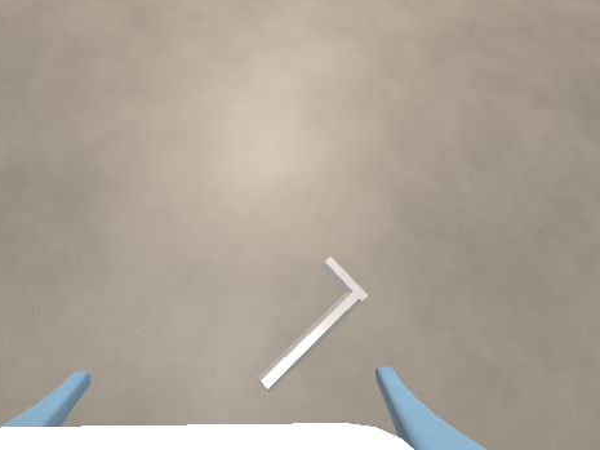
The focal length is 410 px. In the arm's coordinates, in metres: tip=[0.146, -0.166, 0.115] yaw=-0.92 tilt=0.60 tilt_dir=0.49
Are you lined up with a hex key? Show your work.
Hex key: pixel (318, 326)
Where the gripper would land if it went straight down: (231, 378)
Error right in the picture ≈ 0.037 m
Error up in the picture ≈ 0.021 m
Picture right, in the arm's axes = (cos(yaw), sin(yaw)) = (cos(-0.92), sin(-0.92)) = (0.606, -0.796)
Picture up, in the arm's axes = (-sin(yaw), cos(yaw)) = (0.796, 0.606)
Move = error right × picture right + error up × picture up = 0.037 × (0.606, -0.796) + 0.021 × (0.796, 0.606) = (0.039, -0.017) m
Goal = tip + move = (0.146, -0.166) + (0.039, -0.017) = (0.185, -0.183) m
Distance to move = √(0.039² + (-0.017)²) = 0.043 m
Lined up (within 0.02 m)? 0.043 ≥ 0.02, so no
